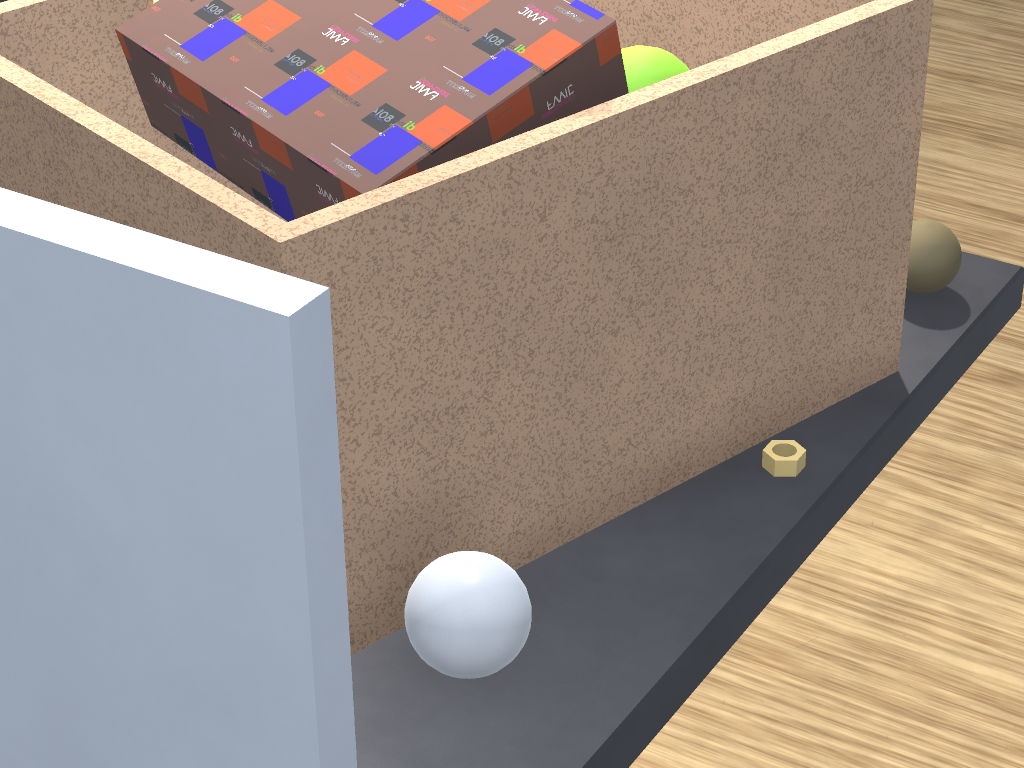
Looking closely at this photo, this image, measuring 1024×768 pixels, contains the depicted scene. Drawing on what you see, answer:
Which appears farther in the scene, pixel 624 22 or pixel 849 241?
pixel 624 22

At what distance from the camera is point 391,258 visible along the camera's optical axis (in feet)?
3.083

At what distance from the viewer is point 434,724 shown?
3.217 feet

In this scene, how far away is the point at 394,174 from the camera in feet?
3.181

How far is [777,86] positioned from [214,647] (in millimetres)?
459

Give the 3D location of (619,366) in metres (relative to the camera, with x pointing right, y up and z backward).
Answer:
(0.051, 0.008, -1.069)

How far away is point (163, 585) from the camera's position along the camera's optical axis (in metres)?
0.732

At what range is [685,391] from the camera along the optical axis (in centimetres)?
111.1

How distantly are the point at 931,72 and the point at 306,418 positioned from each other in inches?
104.31

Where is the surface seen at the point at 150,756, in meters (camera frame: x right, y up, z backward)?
(-0.126, -0.129, -0.780)

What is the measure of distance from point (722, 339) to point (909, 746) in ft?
3.083

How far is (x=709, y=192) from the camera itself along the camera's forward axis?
3.484ft

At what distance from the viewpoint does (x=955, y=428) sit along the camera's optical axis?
239.4 cm

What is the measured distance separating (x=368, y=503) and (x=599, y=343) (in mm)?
141

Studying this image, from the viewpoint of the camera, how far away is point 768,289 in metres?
1.123

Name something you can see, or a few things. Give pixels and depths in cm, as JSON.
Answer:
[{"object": "ball", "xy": [932, 257], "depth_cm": 127.7}, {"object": "nut", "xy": [784, 458], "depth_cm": 113.9}]

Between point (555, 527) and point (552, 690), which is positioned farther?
point (555, 527)

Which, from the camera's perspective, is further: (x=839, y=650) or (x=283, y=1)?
(x=839, y=650)
